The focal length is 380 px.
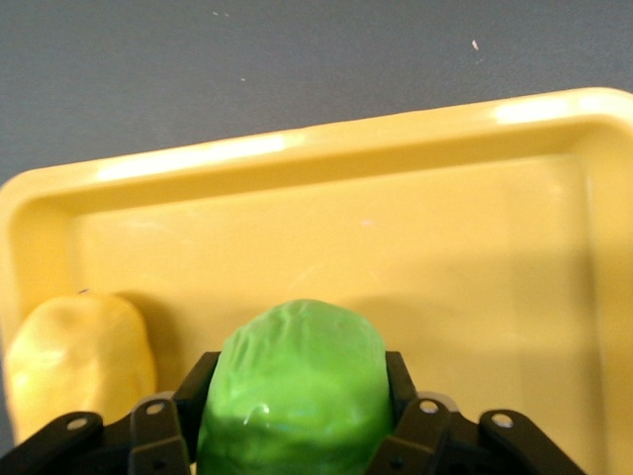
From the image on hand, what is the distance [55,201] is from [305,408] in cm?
16.9

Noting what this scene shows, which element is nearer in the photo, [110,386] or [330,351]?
[330,351]

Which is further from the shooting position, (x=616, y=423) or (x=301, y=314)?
(x=616, y=423)

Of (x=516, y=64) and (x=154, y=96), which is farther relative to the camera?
(x=154, y=96)

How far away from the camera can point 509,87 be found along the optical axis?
0.191 metres

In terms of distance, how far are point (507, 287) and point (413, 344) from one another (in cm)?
5.7

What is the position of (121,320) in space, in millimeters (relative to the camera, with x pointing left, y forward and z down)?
(94, 180, 38)

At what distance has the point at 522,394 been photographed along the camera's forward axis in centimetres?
19.9

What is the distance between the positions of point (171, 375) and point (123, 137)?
0.138 m

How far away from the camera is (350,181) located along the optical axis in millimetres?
201

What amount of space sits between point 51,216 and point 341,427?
0.611ft

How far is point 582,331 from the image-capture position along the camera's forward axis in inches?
7.58

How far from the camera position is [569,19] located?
0.610ft

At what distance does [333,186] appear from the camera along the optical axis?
202mm

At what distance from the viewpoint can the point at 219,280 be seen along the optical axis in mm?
212

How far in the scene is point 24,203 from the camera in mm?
187

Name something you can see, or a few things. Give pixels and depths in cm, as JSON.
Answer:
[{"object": "tray", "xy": [414, 238], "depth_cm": 19.9}, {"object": "apple", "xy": [296, 381], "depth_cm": 11.6}, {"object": "potato", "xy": [79, 367], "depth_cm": 16.2}]

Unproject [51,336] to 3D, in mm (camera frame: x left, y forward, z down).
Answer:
(115, 163, 42)
